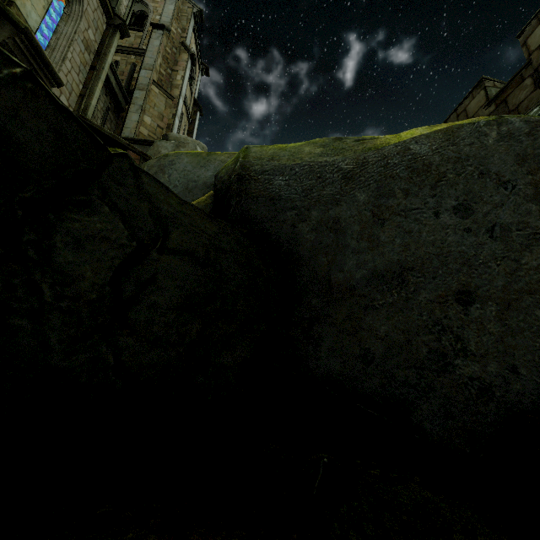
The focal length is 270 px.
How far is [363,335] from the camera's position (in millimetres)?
3113

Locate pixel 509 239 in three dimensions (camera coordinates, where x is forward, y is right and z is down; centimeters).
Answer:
(287, 255, -33)

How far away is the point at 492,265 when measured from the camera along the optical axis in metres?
2.85

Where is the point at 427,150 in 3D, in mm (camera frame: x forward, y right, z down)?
(3393, 1977, -1500)

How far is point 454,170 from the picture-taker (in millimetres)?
3225

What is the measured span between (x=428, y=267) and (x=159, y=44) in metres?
21.4

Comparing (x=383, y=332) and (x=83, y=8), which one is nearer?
(x=383, y=332)

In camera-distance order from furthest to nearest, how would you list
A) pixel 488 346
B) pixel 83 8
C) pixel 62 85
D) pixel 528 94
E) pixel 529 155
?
pixel 83 8
pixel 528 94
pixel 62 85
pixel 529 155
pixel 488 346

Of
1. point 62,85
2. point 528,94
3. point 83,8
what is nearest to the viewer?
point 62,85

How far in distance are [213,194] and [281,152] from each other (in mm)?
1462

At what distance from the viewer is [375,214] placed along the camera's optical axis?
3385 mm

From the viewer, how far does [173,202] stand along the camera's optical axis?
7.36 feet

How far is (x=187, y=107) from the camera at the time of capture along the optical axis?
67.8 ft

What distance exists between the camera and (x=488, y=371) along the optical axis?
258cm

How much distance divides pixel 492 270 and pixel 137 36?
23.8 metres

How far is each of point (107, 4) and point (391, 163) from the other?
1684cm

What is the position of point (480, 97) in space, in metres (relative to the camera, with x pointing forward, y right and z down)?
(6.46, 5.03, -4.13)

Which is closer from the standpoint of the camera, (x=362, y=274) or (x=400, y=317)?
(x=400, y=317)

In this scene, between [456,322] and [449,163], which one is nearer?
[456,322]

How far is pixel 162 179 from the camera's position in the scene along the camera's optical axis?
5.65 metres

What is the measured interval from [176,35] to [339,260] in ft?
76.9

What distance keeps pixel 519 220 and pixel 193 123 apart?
23.8 m

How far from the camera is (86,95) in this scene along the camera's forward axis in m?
11.4
